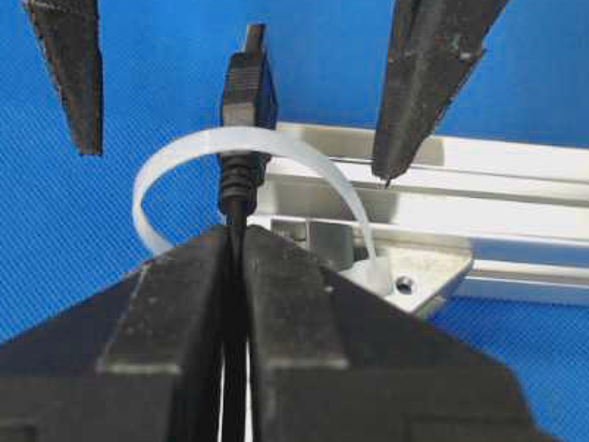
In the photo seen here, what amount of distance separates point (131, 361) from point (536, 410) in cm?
15.8

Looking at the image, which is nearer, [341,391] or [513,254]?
[341,391]

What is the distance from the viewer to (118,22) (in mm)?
286

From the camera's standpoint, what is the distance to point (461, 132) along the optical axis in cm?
27.6

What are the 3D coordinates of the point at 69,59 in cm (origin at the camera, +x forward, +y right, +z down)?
(13.2, -3.1, -2.3)

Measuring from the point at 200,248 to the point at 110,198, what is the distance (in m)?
0.118

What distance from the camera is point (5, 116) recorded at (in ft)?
0.847

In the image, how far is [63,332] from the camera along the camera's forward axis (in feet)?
0.317

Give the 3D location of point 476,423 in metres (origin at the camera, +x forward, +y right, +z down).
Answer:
(0.078, 0.015, 0.016)

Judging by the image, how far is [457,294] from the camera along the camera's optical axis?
0.238m

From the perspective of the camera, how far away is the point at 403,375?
0.084 metres

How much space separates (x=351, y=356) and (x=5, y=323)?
5.93 inches

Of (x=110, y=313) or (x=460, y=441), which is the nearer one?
(x=460, y=441)

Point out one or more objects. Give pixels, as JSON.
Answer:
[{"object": "wire", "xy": [235, 203]}]

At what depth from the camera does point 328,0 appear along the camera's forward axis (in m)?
0.303

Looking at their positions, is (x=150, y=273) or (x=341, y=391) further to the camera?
(x=150, y=273)

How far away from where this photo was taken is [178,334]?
0.098 m
